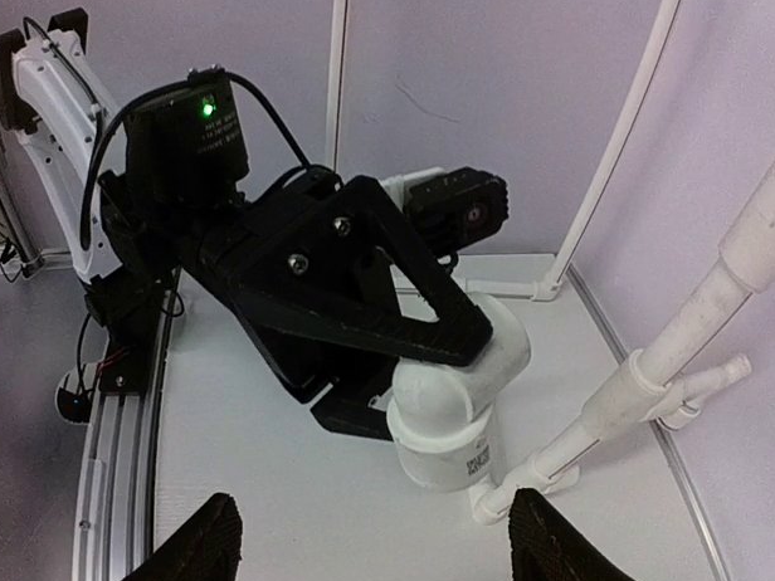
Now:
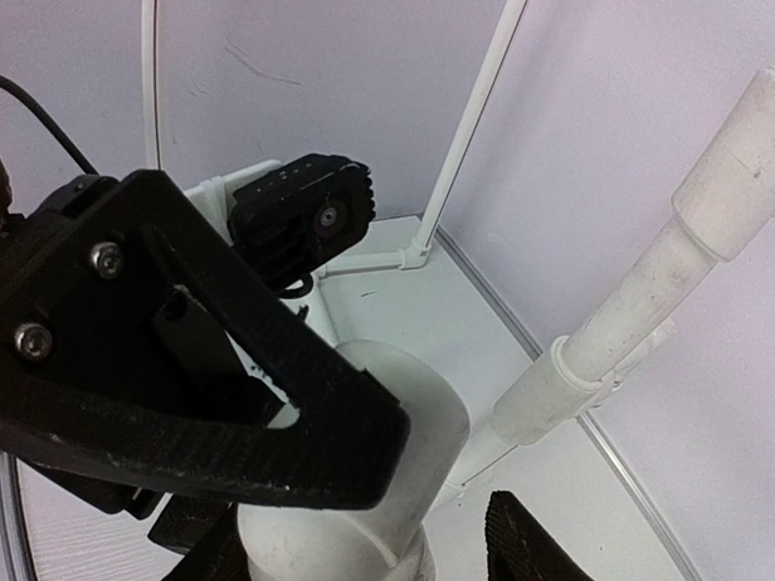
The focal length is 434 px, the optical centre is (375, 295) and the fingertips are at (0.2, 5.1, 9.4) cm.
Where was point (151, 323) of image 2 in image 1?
[351, 267]
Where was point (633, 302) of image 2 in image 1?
[688, 320]
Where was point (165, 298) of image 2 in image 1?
[364, 253]
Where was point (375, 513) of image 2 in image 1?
[467, 375]
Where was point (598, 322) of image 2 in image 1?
[664, 336]
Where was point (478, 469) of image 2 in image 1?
[565, 461]
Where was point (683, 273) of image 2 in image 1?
[723, 299]
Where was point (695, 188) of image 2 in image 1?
[732, 235]
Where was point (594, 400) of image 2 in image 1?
[664, 409]
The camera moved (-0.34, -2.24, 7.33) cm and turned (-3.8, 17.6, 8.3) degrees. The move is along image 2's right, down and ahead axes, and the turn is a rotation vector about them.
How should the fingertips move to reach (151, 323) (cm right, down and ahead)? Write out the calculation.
In image 1: (351, 267)
Lens distortion: too large to triangulate
Estimated depth ~ 9.1 cm
Right of the camera ~ -5.2 cm
Down from the camera ~ 0.7 cm
From the fingertips = (right, down, depth) - fingertips = (-5.2, 0.7, 9.1) - (0.2, 5.1, 9.4) = (-5.4, -4.4, -0.3) cm
If I closed now, would that point be between the fingertips? no
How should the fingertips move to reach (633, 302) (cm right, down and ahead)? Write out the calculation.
In image 1: (688, 320)
Lens distortion: too large to triangulate
Estimated depth ~ 14.9 cm
Right of the camera ~ 10.0 cm
Down from the camera ~ 0.3 cm
From the fingertips = (right, down, depth) - fingertips = (10.0, 0.3, 14.9) - (0.2, 5.1, 9.4) = (9.8, -4.8, 5.5) cm
If I closed now, would that point be between the fingertips? no
